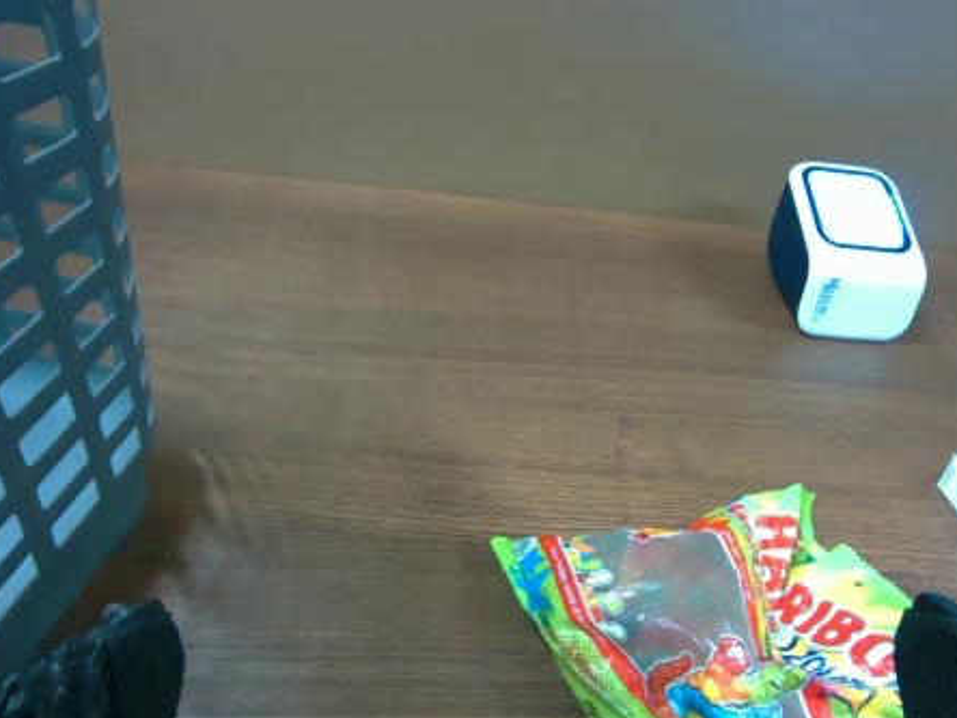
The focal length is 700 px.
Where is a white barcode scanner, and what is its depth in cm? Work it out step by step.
Pixel: (850, 272)
Endpoints: (768, 246), (920, 256)
Size in pixels = sqrt((920 - 768)**2 + (256 - 246)**2) = 152 px
Real size ~ 11.0 cm
Depth = focal length * real size / size in pixels = 700 * 11.0 / 152 = 50.7 cm
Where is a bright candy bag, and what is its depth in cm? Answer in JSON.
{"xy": [716, 624], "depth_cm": 27.0}
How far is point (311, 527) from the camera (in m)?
0.335
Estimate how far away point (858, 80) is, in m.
0.563
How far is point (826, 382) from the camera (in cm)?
47.3
